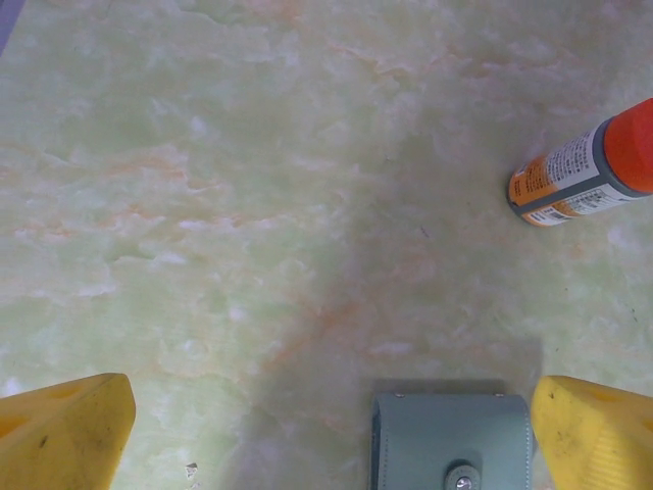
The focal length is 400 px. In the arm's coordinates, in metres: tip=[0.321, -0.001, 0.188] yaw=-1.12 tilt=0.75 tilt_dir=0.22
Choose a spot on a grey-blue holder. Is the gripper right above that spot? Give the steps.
Grey-blue holder: pixel (452, 444)
Going straight down, the gripper lands at: (276, 346)
Error right in the image ≈ 0.110 m
Error up in the image ≈ -0.059 m
Image right, in the arm's axes = (cos(yaw), sin(yaw)) = (cos(-1.12), sin(-1.12)) = (0.436, -0.900)
Image up, in the arm's axes = (-sin(yaw), cos(yaw)) = (0.900, 0.436)
Move = error right · image right + error up · image up = 0.110 · (0.436, -0.900) + (-0.059) · (0.900, 0.436) = (-0.005, -0.125) m
Goal = tip + move = (0.321, -0.001) + (-0.005, -0.125) = (0.316, -0.126) m
Distance to move = √((-0.005)² + (-0.125)²) = 0.125 m
Lined up (within 0.02 m)? 0.125 ≥ 0.02, so no
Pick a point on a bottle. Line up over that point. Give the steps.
Bottle: pixel (587, 164)
Going straight down, the gripper lands at: (276, 346)
Error right in the image ≈ 0.177 m
Error up in the image ≈ 0.110 m
Image right, in the arm's axes = (cos(yaw), sin(yaw)) = (cos(-1.12), sin(-1.12)) = (0.436, -0.900)
Image up, in the arm's axes = (-sin(yaw), cos(yaw)) = (0.900, 0.436)
Move = error right · image right + error up · image up = 0.177 · (0.436, -0.900) + 0.110 · (0.900, 0.436) = (0.176, -0.111) m
Goal = tip + move = (0.321, -0.001) + (0.176, -0.111) = (0.497, -0.112) m
Distance to move = √(0.176² + (-0.111)²) = 0.208 m
Lined up before the move (within 0.02 m)? 0.208 ≥ 0.02, so no
